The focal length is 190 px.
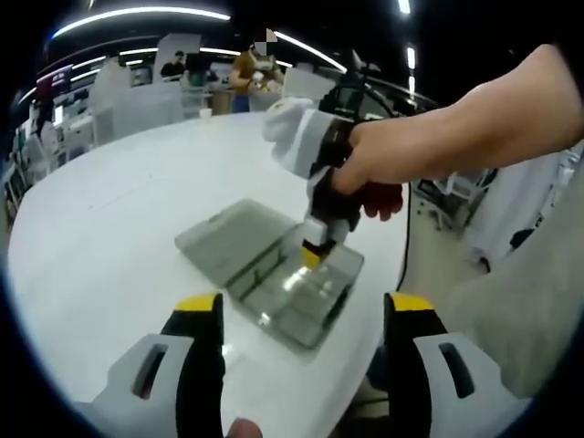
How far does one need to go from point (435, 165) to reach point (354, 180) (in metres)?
0.07

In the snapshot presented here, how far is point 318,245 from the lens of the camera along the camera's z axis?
0.19 meters

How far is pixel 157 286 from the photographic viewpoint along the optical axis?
0.662 feet

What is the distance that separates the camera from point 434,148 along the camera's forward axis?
0.11m

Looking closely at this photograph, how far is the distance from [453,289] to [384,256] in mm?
1645

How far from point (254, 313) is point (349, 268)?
6.20 inches

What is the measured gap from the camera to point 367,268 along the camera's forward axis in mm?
316

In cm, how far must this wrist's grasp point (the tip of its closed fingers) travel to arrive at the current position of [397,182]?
10.8

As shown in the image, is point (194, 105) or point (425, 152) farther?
point (194, 105)

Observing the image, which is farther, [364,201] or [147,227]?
[147,227]

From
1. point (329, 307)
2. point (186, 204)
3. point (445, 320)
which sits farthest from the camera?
point (445, 320)

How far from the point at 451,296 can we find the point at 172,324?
1905 millimetres

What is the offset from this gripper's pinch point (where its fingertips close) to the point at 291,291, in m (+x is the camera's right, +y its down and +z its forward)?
(-0.010, 0.060, 0.131)

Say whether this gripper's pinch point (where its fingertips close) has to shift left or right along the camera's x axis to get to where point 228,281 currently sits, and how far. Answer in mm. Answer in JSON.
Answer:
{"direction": "left", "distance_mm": 82}

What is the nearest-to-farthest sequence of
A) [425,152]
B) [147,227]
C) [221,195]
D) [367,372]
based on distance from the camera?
1. [425,152]
2. [367,372]
3. [147,227]
4. [221,195]

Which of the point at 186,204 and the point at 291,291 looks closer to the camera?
the point at 291,291

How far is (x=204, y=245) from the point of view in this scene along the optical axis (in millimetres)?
258

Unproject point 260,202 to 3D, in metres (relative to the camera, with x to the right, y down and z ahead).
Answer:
(-0.086, -0.021, 0.408)

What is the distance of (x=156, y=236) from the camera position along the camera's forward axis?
10.49 inches

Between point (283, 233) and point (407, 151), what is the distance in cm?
23.1

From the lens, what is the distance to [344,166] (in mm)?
160

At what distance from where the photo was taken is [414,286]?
4.139 ft

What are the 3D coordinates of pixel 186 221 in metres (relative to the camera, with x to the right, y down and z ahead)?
(-0.211, 0.017, 0.314)

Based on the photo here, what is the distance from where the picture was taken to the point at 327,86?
4.492 ft

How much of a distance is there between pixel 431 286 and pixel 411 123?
1681mm

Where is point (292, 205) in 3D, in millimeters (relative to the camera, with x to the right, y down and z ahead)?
(-18, -14, 421)

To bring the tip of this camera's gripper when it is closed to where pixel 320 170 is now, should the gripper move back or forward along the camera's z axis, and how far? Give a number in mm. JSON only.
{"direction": "forward", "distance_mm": 49}
